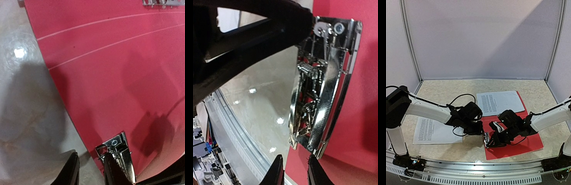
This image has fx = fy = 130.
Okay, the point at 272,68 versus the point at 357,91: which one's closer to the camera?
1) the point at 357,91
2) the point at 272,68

1

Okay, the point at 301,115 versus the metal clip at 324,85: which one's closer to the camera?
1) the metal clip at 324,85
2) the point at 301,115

1

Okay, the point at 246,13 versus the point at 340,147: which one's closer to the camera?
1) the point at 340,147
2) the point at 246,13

1

